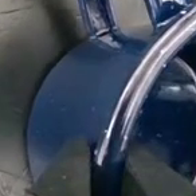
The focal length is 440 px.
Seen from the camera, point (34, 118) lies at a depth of seventeen centimetres.
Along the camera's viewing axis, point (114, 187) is nine centimetres out.
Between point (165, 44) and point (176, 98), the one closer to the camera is point (165, 44).
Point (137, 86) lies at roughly nine centimetres from the camera.
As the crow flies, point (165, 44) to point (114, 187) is three centimetres.
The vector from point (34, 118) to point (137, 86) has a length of eight centimetres.
